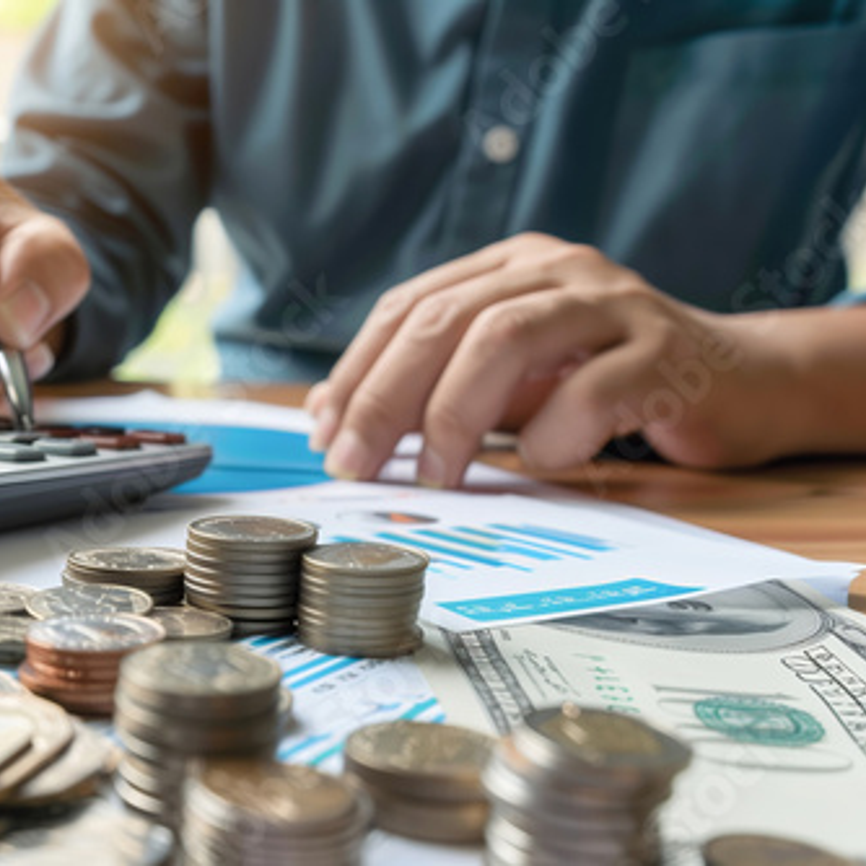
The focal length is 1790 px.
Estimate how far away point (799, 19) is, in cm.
73.3
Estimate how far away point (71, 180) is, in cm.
75.7
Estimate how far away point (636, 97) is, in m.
0.732
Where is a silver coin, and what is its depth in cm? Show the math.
Location: (200, 678)
Opposite edges: (120, 672), (278, 683)
Span in the image = sqrt((278 - 120)^2 + (683 - 672)^2) = 158 px
Actual span: about 2.6 cm
Distance = focal length * actual span / span in the image = 1790 * 2.6 / 158 = 29.5 cm
